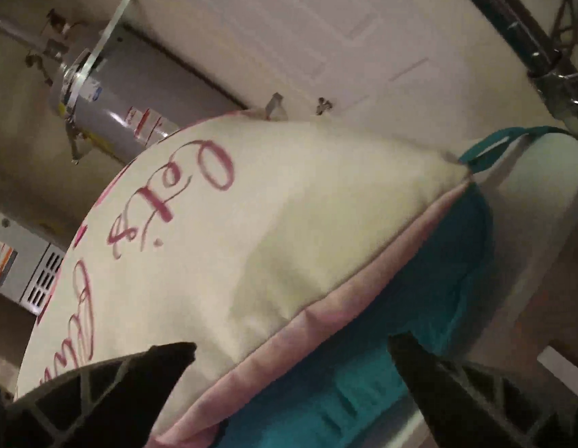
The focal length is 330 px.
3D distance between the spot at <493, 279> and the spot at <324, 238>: 16 cm
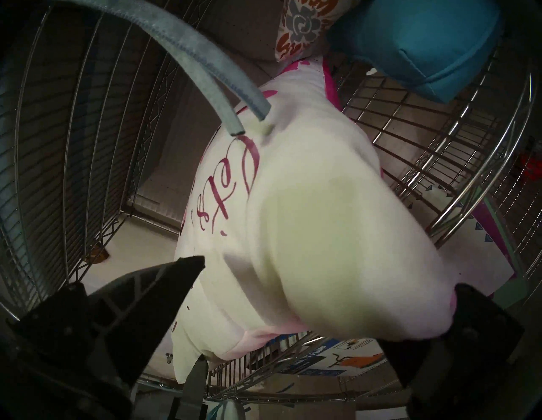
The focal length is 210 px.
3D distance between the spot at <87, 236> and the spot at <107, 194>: 11 cm
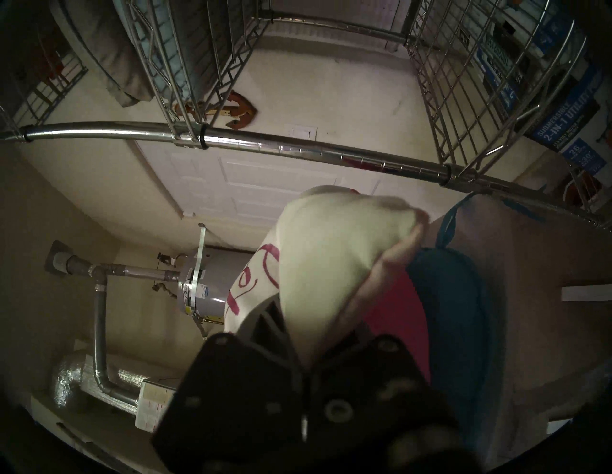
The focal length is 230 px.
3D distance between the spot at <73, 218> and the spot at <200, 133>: 249 cm
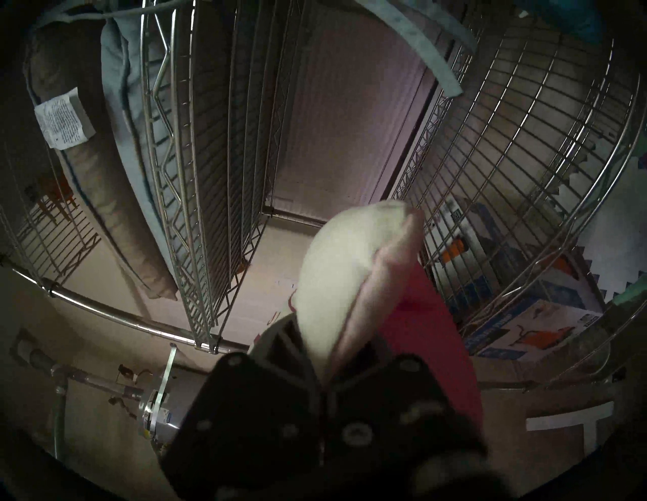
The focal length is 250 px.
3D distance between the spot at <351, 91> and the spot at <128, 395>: 254 cm
